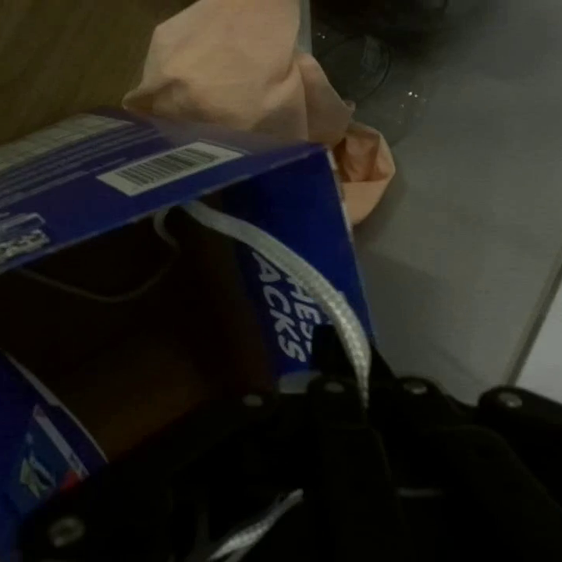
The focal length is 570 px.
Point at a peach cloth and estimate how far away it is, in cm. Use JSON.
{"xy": [229, 76], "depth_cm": 35.9}
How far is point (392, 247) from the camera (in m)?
0.423
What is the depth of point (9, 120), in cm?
37.4
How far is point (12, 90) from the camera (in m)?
0.371
